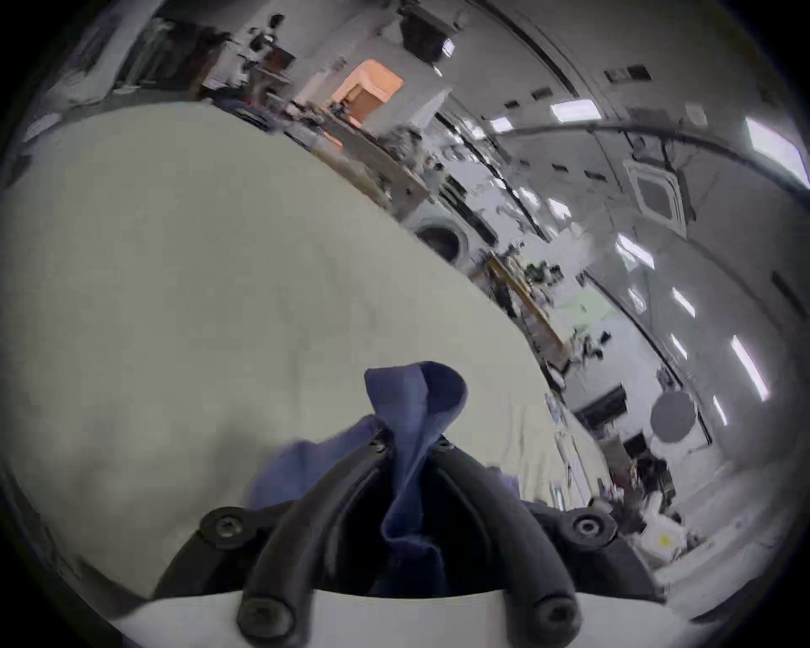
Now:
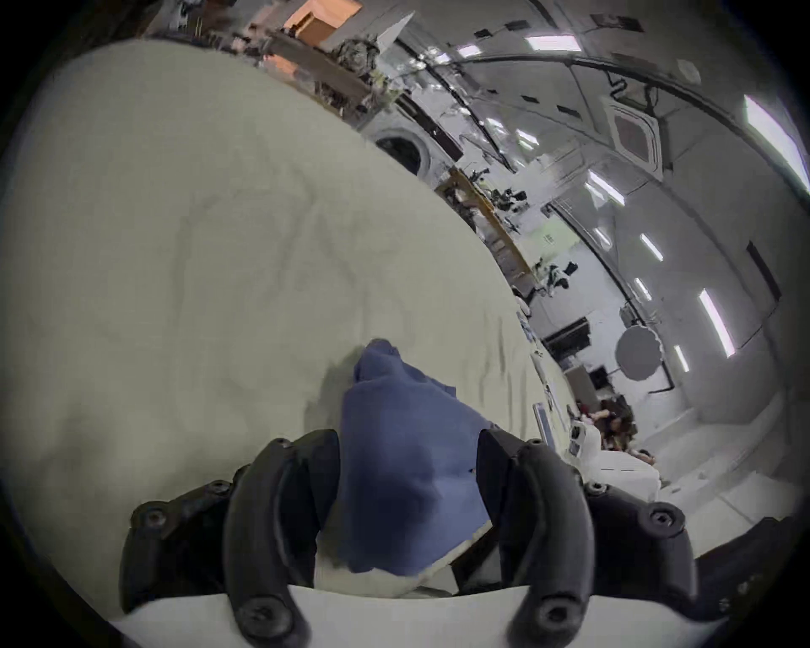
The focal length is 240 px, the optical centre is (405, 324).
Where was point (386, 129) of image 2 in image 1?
[428, 219]
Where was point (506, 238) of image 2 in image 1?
[538, 314]
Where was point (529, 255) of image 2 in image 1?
[562, 328]
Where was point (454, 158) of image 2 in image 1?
[490, 243]
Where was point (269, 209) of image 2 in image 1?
[346, 338]
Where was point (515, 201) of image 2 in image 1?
[549, 274]
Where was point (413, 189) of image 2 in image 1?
[452, 285]
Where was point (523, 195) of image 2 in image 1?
[556, 268]
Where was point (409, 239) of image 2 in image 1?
[447, 346]
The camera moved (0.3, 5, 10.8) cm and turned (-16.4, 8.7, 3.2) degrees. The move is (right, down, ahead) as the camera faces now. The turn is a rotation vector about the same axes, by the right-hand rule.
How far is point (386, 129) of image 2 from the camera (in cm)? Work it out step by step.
In image 1: (428, 219)
Lens distortion: too large to triangulate
Depth by eye ≈ 109.9 cm
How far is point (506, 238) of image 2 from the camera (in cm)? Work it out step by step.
In image 1: (538, 314)
Lens distortion: too large to triangulate
Depth by eye ≈ 193.0 cm
